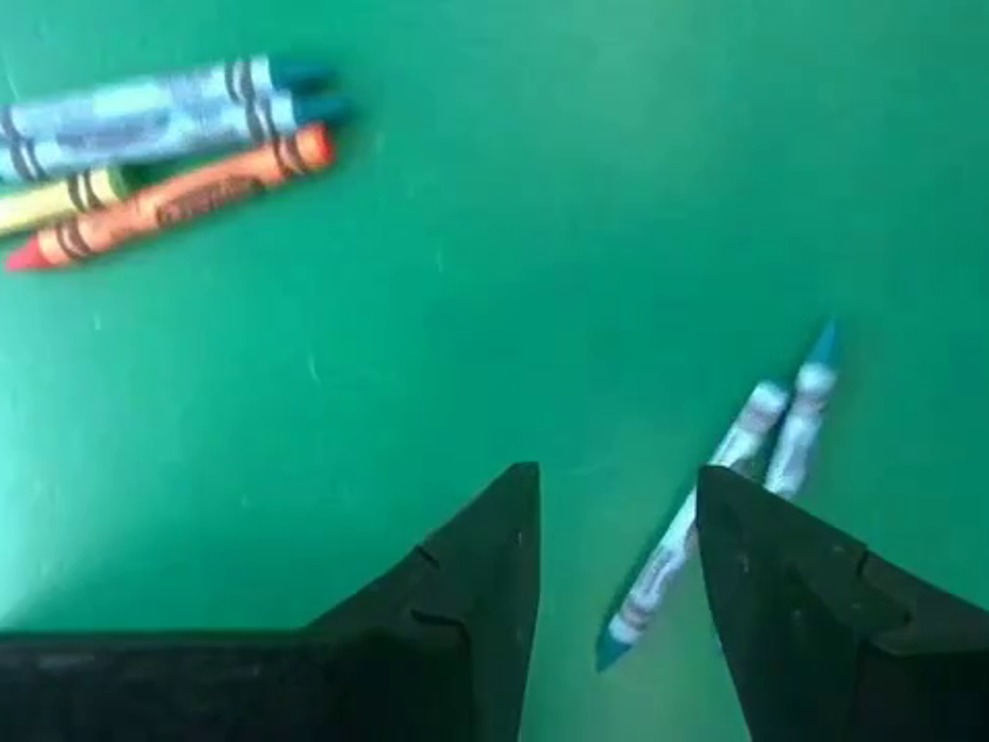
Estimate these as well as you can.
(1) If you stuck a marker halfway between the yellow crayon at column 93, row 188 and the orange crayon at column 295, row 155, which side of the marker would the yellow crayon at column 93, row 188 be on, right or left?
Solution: Left
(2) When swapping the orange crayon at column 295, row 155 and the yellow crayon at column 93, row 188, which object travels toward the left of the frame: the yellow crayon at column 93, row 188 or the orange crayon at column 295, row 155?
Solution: The orange crayon
